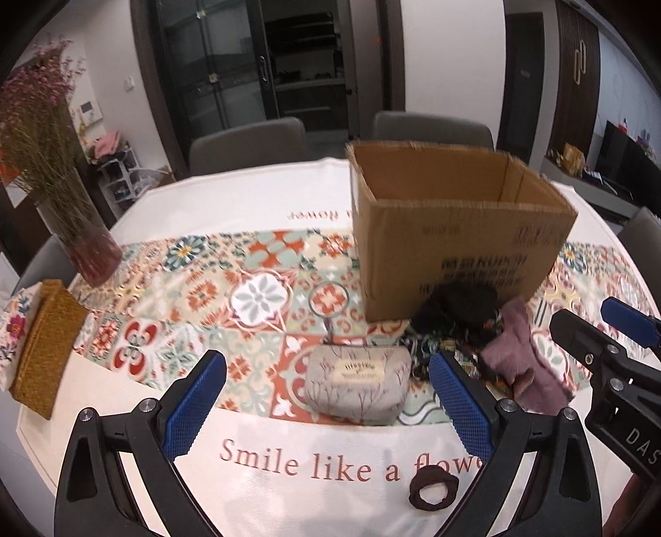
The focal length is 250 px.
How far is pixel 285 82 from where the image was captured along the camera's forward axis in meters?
2.574

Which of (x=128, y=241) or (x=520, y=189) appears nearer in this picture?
(x=520, y=189)

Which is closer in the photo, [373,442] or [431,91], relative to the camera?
[373,442]

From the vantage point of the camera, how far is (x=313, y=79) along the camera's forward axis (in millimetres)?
2518

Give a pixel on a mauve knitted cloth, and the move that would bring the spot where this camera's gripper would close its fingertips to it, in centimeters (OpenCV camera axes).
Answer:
(521, 364), offset (18.9, 4.6, 5.5)

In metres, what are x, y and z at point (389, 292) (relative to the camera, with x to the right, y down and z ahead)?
(0.059, 0.011, 0.238)

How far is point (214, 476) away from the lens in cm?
17.9

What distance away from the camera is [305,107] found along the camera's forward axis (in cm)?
274.1

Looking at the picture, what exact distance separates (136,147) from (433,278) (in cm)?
208.8

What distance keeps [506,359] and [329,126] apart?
3460 mm

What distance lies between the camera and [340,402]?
0.652 ft

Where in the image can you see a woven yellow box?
(46,343)

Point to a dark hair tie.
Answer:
(433, 490)

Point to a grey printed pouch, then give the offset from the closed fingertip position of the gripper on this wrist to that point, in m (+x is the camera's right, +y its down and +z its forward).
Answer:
[357, 384], offset (0.027, 0.058, 0.083)

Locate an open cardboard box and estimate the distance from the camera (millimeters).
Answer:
(455, 247), 195 millimeters

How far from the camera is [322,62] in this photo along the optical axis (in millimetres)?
2464

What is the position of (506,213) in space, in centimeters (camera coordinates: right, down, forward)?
(14.6, -5.5, 16.5)

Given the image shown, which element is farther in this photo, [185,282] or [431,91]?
[431,91]

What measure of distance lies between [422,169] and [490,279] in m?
0.159

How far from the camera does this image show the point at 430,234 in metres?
0.185

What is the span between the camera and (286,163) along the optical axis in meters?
0.644

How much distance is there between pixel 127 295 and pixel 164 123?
1.584m
